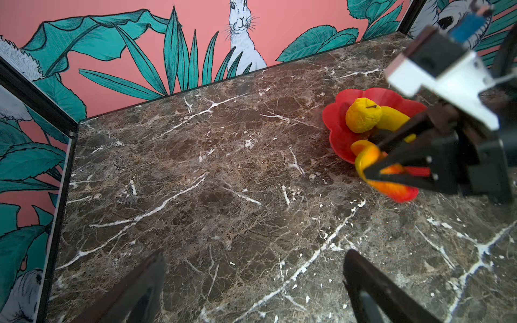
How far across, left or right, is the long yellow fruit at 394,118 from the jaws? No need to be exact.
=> right by 30 cm
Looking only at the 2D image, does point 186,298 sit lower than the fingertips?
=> yes
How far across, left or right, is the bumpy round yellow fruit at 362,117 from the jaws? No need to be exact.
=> right by 24 cm
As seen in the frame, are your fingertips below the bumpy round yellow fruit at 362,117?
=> yes
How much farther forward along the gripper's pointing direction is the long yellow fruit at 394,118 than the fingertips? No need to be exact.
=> around 31 cm
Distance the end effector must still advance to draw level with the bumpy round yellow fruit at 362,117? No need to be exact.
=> around 32 cm
